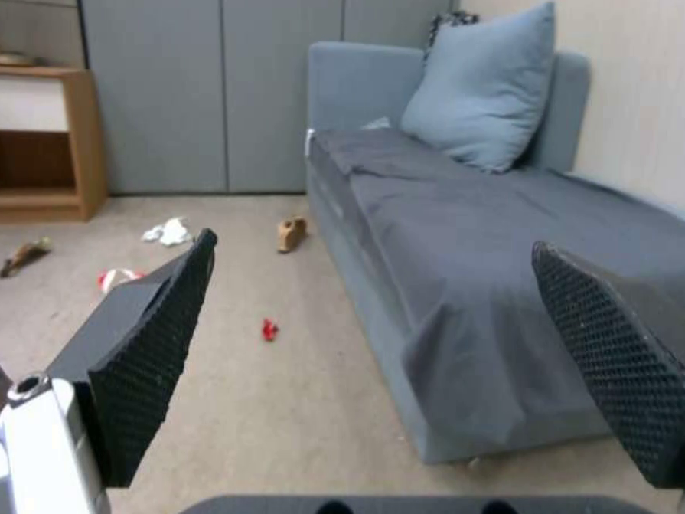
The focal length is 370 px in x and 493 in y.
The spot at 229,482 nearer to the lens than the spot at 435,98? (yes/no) yes
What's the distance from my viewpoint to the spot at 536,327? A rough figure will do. That's 0.6 meters.
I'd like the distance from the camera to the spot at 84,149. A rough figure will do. It's about 1.5 meters away.
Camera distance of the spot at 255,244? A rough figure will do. It's 1.4 meters away.
